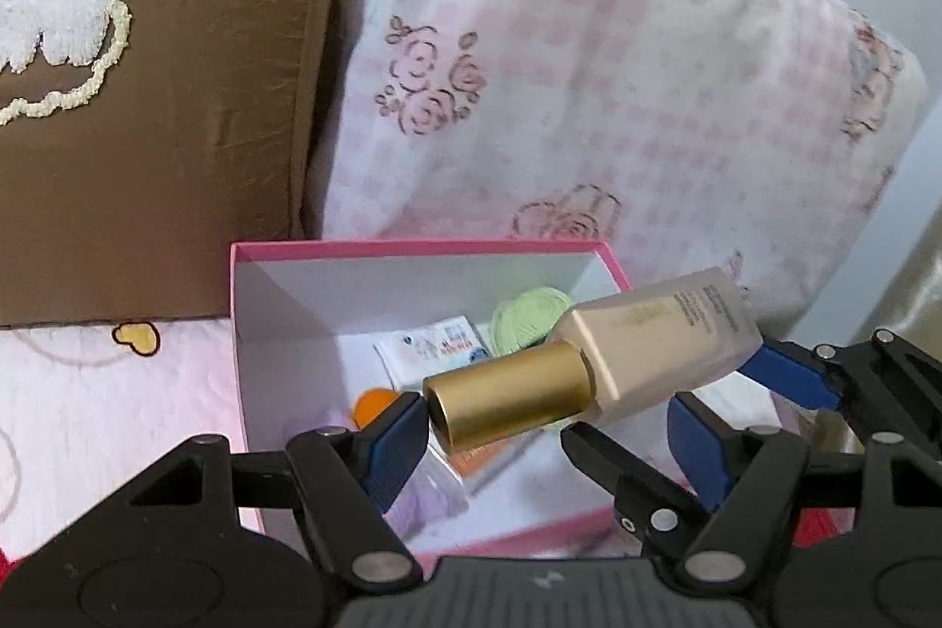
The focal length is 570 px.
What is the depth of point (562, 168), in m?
0.427
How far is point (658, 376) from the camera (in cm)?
17.0
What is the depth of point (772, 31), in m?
0.406
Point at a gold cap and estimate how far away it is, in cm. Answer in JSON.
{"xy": [482, 403], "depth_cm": 15.4}
